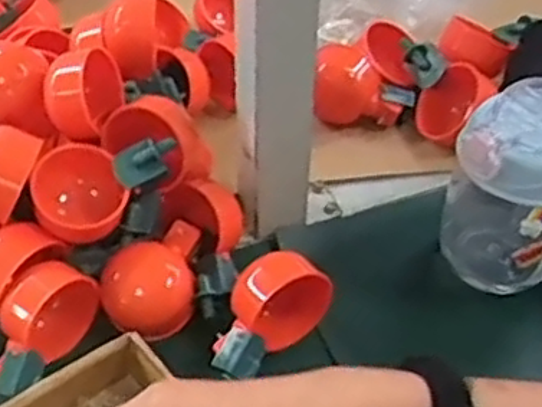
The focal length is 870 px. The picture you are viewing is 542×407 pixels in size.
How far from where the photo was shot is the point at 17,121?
605 mm

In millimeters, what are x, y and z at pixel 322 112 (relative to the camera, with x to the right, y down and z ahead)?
(42, -74, 709)

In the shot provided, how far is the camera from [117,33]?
0.640 m

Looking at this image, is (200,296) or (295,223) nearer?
(200,296)

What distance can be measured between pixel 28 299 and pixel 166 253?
0.094 m

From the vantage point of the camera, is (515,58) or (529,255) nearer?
(529,255)

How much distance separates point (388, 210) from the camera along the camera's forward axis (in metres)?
0.658

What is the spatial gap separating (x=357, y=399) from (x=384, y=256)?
9.00 inches

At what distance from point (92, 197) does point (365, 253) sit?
0.650 feet

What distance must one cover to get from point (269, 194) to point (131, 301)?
0.392 feet

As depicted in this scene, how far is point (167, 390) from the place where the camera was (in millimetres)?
395

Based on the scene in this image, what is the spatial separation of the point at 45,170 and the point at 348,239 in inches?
8.73

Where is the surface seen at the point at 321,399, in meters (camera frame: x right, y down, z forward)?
(0.023, 0.091, 0.405)

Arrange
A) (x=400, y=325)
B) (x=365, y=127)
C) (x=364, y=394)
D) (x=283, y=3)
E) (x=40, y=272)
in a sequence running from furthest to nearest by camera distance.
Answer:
1. (x=365, y=127)
2. (x=400, y=325)
3. (x=40, y=272)
4. (x=283, y=3)
5. (x=364, y=394)

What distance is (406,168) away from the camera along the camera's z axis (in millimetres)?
686

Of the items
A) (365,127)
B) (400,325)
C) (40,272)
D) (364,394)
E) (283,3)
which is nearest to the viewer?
(364,394)

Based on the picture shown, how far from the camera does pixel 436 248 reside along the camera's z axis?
0.627 metres

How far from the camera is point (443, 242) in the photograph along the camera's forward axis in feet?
2.005

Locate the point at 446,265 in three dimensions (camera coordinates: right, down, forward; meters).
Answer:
(0.122, 0.043, 0.614)

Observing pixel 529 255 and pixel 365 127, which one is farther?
pixel 365 127

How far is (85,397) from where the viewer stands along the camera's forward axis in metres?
0.524

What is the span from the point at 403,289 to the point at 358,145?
0.140 metres

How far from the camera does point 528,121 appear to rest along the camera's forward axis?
1.687 ft
